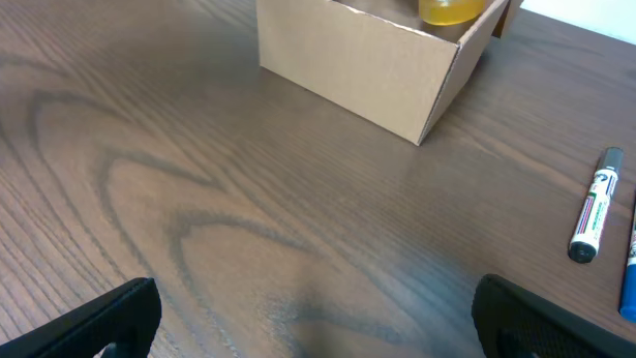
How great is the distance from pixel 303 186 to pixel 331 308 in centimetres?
9.7

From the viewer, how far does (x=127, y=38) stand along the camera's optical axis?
38.2cm

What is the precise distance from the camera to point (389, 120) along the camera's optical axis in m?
0.31

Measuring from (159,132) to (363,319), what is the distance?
0.23 meters

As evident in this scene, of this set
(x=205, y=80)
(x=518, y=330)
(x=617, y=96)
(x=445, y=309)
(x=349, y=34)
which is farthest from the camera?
(x=617, y=96)

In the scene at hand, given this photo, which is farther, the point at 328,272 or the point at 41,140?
the point at 41,140

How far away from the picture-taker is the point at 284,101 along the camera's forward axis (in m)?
0.33

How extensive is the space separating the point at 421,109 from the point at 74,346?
0.881 ft

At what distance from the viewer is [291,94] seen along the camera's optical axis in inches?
13.38

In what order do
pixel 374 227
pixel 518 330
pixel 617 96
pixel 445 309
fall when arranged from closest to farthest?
pixel 518 330 → pixel 445 309 → pixel 374 227 → pixel 617 96

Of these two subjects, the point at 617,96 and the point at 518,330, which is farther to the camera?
the point at 617,96

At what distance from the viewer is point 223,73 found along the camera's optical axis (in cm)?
35.4

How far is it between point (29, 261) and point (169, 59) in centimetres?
23.8

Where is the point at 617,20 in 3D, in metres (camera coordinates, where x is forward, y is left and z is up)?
(0.474, -0.420, 0.222)

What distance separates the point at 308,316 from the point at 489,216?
161mm

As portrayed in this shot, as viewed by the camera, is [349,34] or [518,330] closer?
[518,330]

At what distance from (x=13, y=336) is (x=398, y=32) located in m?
0.31

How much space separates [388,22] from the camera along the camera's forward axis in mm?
249

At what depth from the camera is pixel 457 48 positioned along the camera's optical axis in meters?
0.23

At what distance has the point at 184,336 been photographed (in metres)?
0.19

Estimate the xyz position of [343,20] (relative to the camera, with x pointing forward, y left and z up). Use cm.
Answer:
(27.0, -2.1, 12.8)

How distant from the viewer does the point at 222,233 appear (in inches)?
9.32

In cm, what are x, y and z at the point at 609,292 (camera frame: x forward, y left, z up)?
(23.2, -20.0, -7.8)
